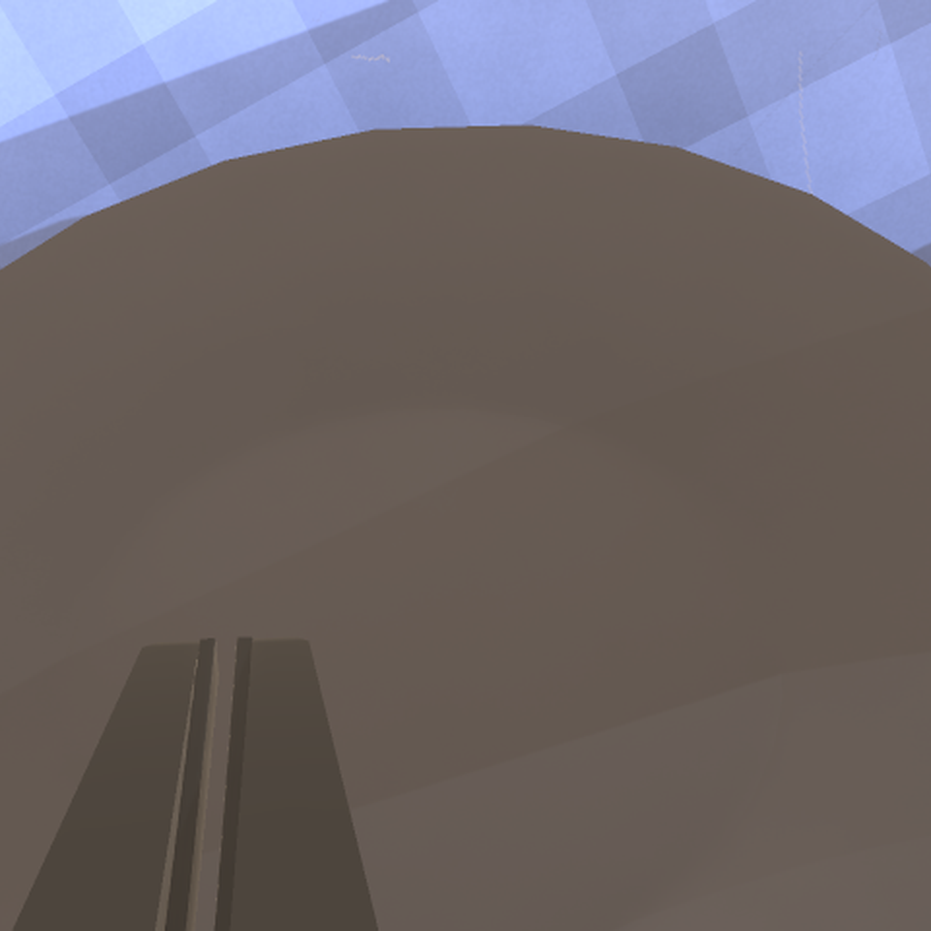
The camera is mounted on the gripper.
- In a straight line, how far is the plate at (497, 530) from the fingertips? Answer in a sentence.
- The plate is located 122 millimetres from the end effector's fingertips.
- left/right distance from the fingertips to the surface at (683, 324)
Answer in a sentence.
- Compared with the fingertips, the surface at (683, 324) sits off to the side by 67 millimetres right.
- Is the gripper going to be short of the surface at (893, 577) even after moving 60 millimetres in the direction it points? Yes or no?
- Yes.
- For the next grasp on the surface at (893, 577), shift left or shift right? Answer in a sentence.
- In the photo, the surface at (893, 577) is found to the right of the gripper.
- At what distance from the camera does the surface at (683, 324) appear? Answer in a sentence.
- Measured from the camera, the surface at (683, 324) is 202 millimetres away.
